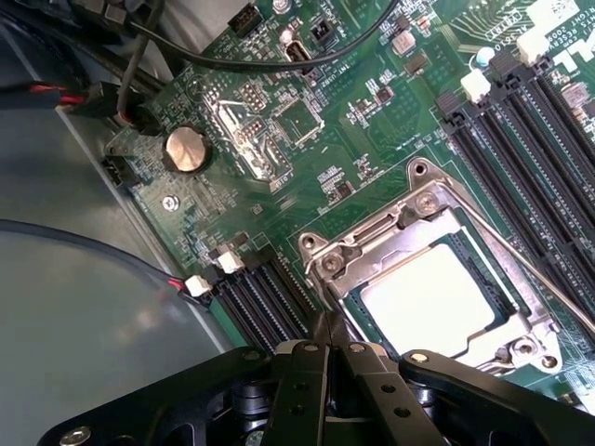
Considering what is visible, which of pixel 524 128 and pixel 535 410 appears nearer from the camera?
pixel 535 410

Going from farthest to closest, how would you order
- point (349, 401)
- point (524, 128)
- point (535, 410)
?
1. point (524, 128)
2. point (349, 401)
3. point (535, 410)

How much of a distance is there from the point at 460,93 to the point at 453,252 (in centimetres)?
6.2

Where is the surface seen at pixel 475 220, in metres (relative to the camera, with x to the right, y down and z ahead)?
(0.070, -0.003, 0.144)

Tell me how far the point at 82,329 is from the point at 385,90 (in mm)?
143

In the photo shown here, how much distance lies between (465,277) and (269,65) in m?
0.110

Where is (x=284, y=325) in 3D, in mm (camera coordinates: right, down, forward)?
(-6, 47, 173)

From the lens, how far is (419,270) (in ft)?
0.485

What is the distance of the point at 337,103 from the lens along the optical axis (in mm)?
152

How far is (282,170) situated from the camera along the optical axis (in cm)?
16.3

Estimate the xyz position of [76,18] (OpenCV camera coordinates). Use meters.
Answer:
(-0.107, -0.101, 0.175)

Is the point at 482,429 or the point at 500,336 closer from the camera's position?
the point at 482,429

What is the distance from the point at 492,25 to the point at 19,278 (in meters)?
0.186

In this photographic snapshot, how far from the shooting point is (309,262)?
6.36 inches

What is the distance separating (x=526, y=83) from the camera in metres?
0.130

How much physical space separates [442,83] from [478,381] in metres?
0.108

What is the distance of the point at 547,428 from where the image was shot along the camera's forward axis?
7.2cm

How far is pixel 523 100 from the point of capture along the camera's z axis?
0.132 metres

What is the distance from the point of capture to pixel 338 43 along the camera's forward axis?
0.147 meters

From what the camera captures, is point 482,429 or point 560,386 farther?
point 560,386

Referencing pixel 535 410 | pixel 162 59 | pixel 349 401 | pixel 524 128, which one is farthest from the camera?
pixel 162 59

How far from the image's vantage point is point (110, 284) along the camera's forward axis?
14.6 cm

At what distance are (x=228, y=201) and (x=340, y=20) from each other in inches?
3.55
